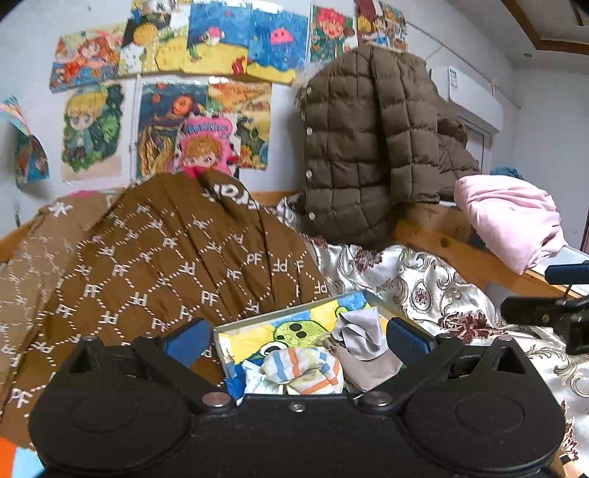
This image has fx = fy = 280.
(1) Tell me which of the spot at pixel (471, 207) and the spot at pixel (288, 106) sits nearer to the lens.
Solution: The spot at pixel (471, 207).
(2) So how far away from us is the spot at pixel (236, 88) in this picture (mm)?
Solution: 886 millimeters.
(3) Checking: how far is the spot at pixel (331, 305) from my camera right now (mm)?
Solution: 585 millimeters.
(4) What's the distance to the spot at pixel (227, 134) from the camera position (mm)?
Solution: 941 millimeters.
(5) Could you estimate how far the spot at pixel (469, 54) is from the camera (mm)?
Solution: 1311 millimeters.
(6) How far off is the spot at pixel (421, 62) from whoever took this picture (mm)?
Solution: 659 millimeters.
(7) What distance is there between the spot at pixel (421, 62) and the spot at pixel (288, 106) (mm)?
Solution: 551 millimeters.
